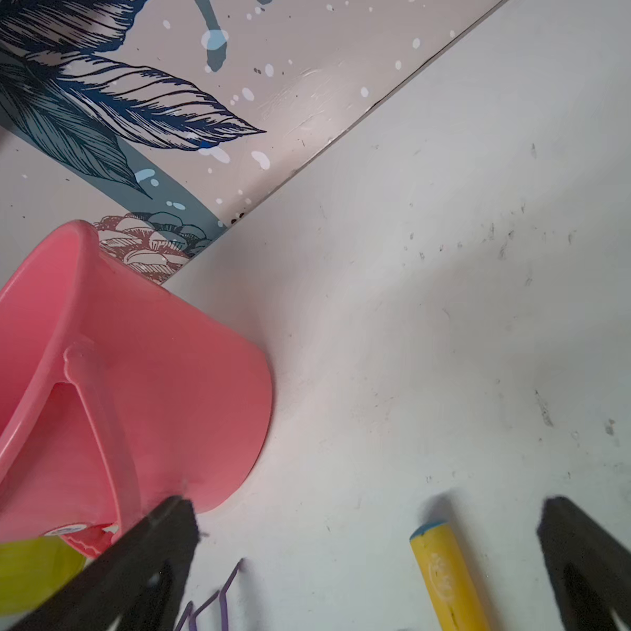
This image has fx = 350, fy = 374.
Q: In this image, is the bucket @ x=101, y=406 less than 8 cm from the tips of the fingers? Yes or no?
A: no
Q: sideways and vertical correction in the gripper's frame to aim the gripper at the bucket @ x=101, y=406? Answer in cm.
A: left 13.9 cm and down 3.5 cm
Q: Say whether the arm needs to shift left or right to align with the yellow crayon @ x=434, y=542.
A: right
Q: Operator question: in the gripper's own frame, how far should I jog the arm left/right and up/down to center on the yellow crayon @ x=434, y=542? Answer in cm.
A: right 3.7 cm and down 11.0 cm
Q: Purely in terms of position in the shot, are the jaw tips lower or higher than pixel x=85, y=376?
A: lower
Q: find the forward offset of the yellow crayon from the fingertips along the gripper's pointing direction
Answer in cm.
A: approximately 6.2 cm
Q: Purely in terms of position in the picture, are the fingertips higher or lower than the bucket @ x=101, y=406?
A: lower
